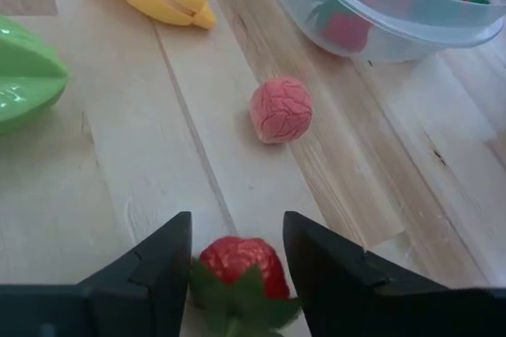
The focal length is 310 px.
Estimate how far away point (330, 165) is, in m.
0.154
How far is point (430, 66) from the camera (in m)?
0.224
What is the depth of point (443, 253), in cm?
15.4
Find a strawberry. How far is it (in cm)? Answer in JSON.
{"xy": [242, 266], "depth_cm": 9.6}
